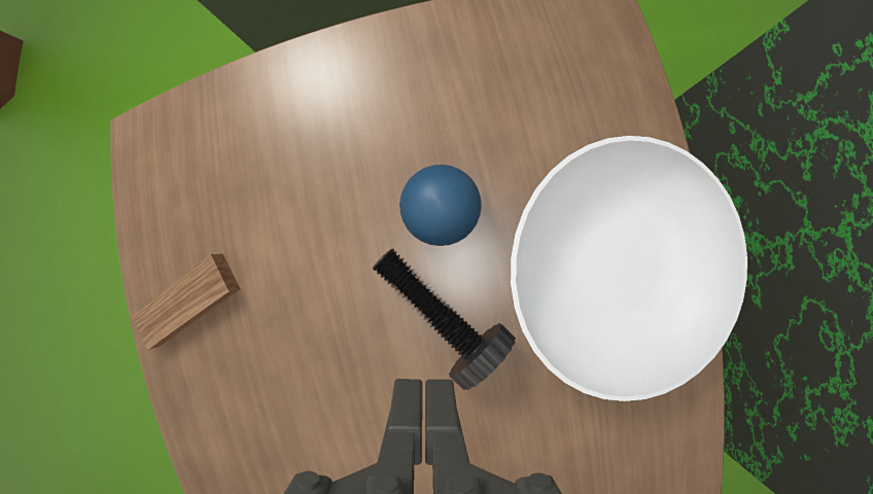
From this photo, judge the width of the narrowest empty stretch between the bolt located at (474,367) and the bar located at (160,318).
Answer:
11.5 centimetres
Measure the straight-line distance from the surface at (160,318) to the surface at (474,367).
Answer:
25.4 centimetres
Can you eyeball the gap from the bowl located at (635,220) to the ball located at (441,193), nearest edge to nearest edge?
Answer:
2.6 centimetres
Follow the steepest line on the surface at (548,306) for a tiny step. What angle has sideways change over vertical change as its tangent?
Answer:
53 deg
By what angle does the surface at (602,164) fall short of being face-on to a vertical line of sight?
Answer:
52 deg
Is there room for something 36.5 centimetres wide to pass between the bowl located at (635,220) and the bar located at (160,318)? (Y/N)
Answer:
N
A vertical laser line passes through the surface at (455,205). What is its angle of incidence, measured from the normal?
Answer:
24 deg
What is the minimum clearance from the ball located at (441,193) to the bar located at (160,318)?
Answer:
14.2 centimetres
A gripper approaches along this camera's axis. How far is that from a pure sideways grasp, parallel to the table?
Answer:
86 deg
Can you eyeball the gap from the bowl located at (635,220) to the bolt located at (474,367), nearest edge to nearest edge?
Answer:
1.0 centimetres
